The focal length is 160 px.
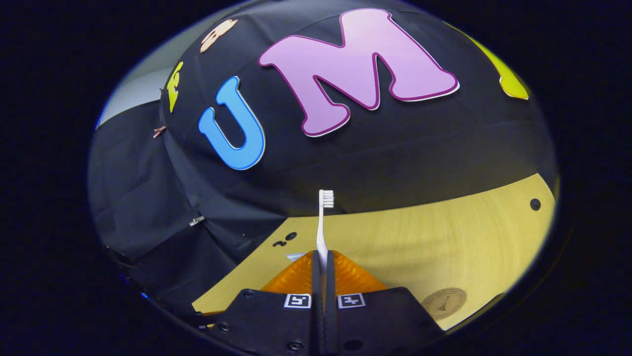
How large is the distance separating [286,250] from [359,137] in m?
0.411

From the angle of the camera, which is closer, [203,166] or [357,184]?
[357,184]

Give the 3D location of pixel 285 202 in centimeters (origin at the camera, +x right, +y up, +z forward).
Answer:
(-11.2, -8.1, 55.6)

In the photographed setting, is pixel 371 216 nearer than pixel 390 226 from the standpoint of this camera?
No

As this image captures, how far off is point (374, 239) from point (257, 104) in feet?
1.619

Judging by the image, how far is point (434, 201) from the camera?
34.9cm

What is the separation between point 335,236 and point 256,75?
53.6 cm

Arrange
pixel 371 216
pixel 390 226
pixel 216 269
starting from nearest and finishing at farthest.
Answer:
1. pixel 390 226
2. pixel 371 216
3. pixel 216 269

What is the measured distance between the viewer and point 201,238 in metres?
0.723

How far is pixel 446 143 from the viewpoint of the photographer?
0.241m

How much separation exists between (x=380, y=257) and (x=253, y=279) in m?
0.361

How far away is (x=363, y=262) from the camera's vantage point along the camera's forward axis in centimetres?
31.9

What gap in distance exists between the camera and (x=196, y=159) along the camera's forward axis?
57.4cm

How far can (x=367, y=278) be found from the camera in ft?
0.272

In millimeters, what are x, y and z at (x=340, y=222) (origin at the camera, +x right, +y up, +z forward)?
(77, -145, 492)

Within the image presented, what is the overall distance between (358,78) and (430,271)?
44.4 centimetres

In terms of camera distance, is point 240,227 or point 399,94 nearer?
point 399,94

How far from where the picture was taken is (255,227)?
719 mm

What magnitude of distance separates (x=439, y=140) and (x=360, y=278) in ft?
1.069

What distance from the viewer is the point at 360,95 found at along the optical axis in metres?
0.249

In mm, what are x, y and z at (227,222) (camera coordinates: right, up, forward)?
(-485, -243, 737)

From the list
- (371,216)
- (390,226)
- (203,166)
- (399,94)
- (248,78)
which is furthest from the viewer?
(203,166)

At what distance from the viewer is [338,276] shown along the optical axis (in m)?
0.088
